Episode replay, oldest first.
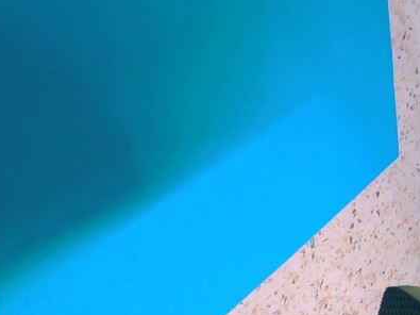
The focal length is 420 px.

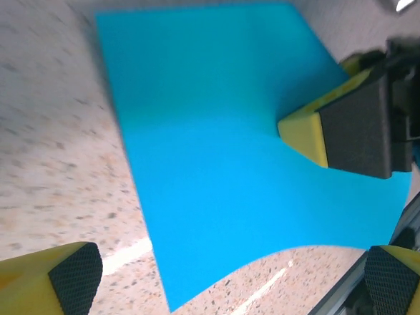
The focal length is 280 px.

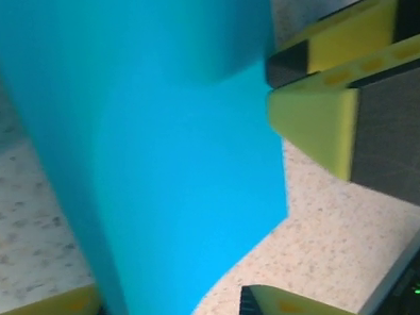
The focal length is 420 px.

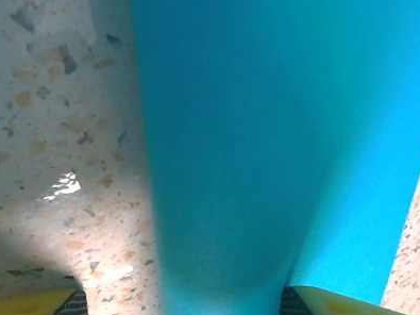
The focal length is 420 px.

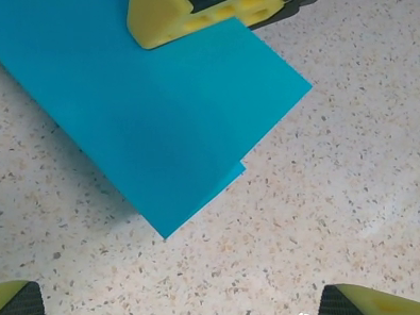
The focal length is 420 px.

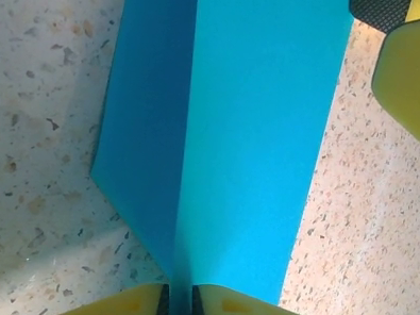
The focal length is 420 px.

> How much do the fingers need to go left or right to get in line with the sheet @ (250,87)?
The lateral offset of the sheet @ (250,87) from the gripper fingertips is 2.0cm right.
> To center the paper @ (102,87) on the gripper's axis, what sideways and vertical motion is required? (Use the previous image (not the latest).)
Centering the claw on the paper @ (102,87) means moving it 3.7cm left and 1.2cm up.
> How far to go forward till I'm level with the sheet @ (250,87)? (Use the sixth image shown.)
Along the gripper's pointing direction, the sheet @ (250,87) lies ahead of the fingertips by 5.1cm.
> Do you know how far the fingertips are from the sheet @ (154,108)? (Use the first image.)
Distance from the claw tips to the sheet @ (154,108) is estimated at 4.9cm.
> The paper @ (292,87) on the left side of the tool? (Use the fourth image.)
No.
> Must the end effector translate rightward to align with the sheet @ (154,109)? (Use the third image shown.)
No.
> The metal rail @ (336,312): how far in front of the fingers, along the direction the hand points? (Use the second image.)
Only counting the approach direction, the metal rail @ (336,312) is forward of the fingertip plane by 14.2cm.
